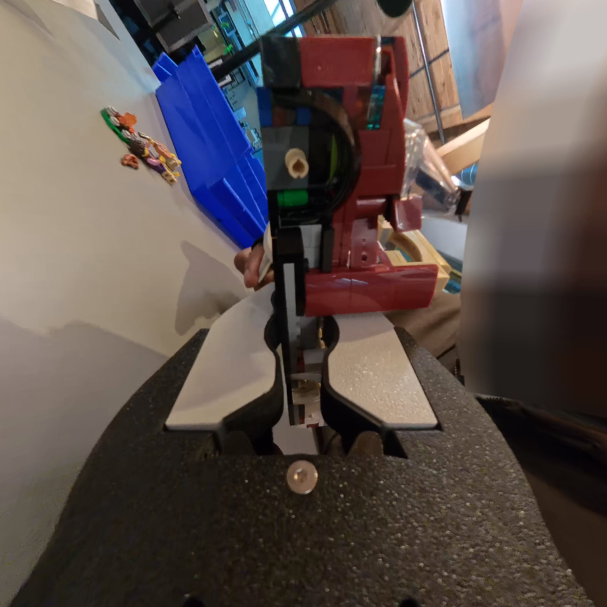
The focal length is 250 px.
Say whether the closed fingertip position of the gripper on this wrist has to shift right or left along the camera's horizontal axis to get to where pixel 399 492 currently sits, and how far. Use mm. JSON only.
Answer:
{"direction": "right", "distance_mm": 19}

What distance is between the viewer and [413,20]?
124.78 inches

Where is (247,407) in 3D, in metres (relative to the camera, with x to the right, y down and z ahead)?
(-0.015, 0.027, 0.067)

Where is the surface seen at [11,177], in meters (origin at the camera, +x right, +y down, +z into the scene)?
(-0.136, -0.059, 0.119)

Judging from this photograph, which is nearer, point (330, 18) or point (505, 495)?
point (505, 495)

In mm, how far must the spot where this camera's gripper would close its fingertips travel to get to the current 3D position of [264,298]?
38

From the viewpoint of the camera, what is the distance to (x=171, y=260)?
21.5cm

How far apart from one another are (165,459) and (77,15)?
0.494 m

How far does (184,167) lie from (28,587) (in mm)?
426

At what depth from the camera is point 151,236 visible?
206mm

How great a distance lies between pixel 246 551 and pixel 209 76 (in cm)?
54.4

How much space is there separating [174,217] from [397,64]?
0.833 ft

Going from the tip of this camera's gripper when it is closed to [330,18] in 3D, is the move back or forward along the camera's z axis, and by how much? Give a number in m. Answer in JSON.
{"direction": "forward", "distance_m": 4.419}

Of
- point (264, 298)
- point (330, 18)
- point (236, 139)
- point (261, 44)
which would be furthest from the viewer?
point (330, 18)

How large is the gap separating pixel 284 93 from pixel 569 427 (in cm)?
32.1

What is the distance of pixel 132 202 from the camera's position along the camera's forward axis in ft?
0.668

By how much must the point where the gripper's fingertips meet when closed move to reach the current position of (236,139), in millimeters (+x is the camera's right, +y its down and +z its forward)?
(-88, -208, 194)

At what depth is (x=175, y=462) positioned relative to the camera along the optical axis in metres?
0.055

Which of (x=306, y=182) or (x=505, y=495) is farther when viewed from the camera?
(x=306, y=182)

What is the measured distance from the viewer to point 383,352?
0.083 m

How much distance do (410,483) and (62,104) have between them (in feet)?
0.966

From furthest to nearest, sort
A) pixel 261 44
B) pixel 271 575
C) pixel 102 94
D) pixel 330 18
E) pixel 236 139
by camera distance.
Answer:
pixel 330 18 > pixel 236 139 > pixel 102 94 > pixel 261 44 > pixel 271 575

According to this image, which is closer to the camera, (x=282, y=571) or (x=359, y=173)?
(x=282, y=571)

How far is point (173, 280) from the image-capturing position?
202 mm

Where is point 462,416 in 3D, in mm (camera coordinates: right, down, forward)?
(40, 29, 65)

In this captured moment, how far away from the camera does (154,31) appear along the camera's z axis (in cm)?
133.9

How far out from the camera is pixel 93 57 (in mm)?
275
